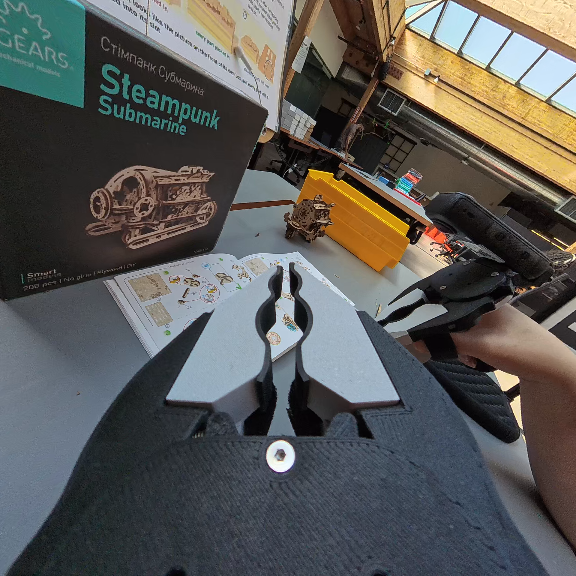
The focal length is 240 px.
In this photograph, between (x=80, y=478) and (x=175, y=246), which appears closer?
(x=80, y=478)

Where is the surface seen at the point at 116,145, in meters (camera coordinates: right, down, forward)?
(-0.106, -0.088, 0.149)

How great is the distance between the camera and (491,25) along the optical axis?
174.51 inches

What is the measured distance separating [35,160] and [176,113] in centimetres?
8.5

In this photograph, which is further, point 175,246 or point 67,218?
point 175,246

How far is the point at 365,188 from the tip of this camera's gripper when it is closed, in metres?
1.810

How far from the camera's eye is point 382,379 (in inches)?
2.74

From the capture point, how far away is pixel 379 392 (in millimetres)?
66

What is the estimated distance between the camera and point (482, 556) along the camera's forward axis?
3.8cm

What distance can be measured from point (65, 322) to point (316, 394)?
19.5cm

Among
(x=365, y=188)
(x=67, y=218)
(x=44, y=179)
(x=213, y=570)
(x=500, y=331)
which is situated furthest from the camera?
(x=365, y=188)

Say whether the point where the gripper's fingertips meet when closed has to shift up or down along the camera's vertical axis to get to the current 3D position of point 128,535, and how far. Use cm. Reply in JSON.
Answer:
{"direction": "down", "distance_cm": 5.6}

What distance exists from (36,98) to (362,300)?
1.373 feet

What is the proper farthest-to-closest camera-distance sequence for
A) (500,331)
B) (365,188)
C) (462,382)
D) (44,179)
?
(365,188) → (462,382) → (500,331) → (44,179)

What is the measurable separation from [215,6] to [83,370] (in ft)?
1.218

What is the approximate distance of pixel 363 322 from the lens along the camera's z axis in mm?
90

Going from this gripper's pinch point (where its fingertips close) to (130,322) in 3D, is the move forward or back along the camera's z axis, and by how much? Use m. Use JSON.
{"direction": "forward", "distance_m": 0.040}

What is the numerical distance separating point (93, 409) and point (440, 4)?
7947 millimetres

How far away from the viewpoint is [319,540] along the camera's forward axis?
40 mm

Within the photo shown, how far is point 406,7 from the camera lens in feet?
16.324

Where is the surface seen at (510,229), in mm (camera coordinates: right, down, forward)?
(189, -49, 206)

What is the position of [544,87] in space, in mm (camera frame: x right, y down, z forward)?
(5121, -3995, 4822)

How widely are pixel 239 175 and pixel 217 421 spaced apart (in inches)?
9.91

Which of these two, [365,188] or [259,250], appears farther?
[365,188]

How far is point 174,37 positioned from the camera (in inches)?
9.08

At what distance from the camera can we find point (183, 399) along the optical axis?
0.065m

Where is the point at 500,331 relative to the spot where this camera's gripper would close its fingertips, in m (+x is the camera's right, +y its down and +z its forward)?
(0.203, 0.056, 0.077)
